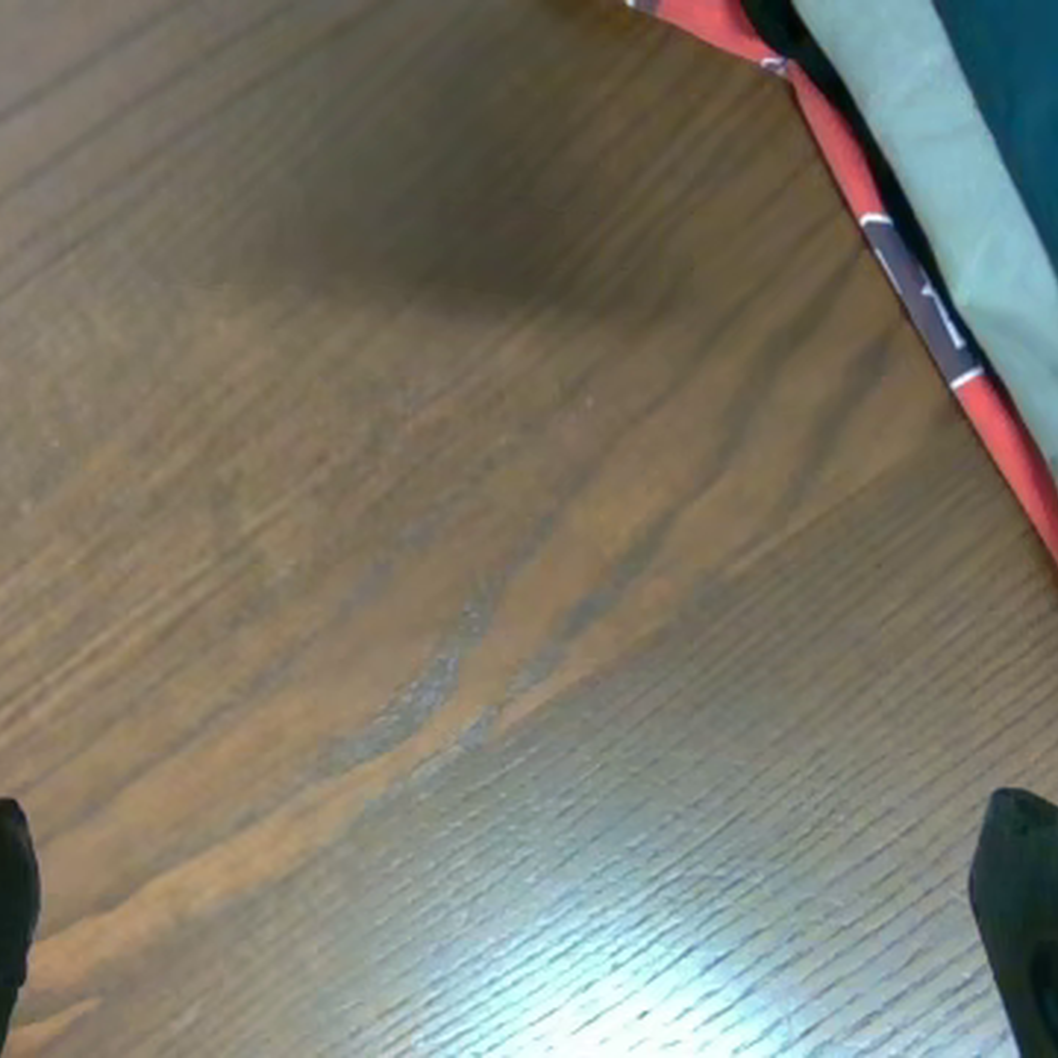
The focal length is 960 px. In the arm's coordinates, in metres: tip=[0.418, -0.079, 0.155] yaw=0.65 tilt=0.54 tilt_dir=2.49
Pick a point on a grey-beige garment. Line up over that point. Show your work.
Grey-beige garment: pixel (959, 151)
Going straight down, the gripper lands at: (596, 713)
Error right in the picture ≈ 0.082 m
Error up in the picture ≈ 0.126 m
Picture right, in the arm's axes = (cos(yaw), sin(yaw)) = (cos(0.65), sin(0.65)) = (0.796, 0.605)
Picture up, in the arm's axes = (-sin(yaw), cos(yaw)) = (-0.605, 0.796)
Move = error right · picture right + error up · picture up = 0.082 · (0.796, 0.605) + 0.126 · (-0.605, 0.796) = (-0.011, 0.150) m
New position = tip + move = (0.418, -0.079) + (-0.011, 0.150) = (0.407, 0.071) m
Length of the move = √((-0.011)² + 0.150²) = 0.150 m
Lined up already (within 0.02 m)? 0.150 ≥ 0.02, so no
